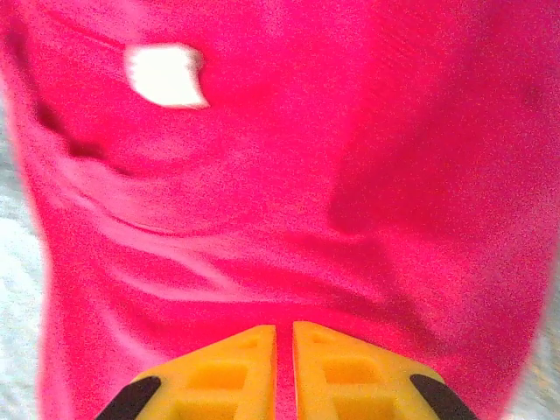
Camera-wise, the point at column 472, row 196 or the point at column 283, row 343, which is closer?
The point at column 472, row 196
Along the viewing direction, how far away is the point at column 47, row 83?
147 millimeters
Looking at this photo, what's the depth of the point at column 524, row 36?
84 millimeters
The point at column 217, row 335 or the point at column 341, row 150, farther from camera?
The point at column 217, row 335
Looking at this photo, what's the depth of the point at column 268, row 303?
109 millimeters
